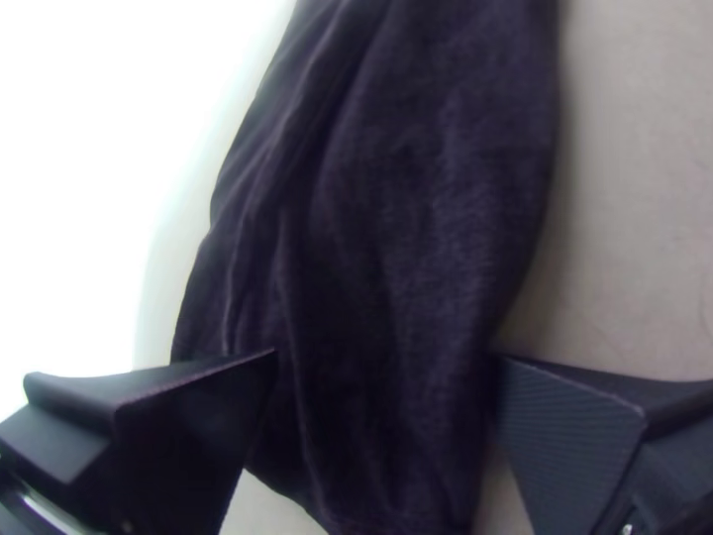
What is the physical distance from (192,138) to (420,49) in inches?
10.86

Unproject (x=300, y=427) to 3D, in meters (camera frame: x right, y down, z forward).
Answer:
(-0.024, 0.066, 0.129)

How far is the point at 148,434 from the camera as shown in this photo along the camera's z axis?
0.05 m

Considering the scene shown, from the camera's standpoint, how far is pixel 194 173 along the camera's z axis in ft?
0.95

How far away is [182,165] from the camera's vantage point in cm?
31.9

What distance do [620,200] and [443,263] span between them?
0.07 meters

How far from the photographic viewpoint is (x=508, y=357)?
0.09 m

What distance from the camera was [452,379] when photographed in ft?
0.31

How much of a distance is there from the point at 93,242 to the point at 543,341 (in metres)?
0.59

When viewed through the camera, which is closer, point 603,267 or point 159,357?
point 603,267

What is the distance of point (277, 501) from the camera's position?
16.4 cm

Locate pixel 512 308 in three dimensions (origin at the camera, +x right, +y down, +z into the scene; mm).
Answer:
(53, 14, 107)

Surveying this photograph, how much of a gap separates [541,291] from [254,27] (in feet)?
1.22

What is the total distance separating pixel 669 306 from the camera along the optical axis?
0.07 metres

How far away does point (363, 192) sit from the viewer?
127mm

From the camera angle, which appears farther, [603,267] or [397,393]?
[397,393]

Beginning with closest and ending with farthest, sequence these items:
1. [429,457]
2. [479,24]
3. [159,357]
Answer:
[429,457]
[479,24]
[159,357]

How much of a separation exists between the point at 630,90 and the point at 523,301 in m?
0.09

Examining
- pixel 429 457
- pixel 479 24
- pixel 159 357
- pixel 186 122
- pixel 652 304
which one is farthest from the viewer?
pixel 186 122

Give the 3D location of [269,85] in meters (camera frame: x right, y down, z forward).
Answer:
(-0.058, -0.118, 0.195)

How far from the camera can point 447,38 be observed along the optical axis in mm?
129

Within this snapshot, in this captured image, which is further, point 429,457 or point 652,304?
point 429,457

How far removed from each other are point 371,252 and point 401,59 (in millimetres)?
92
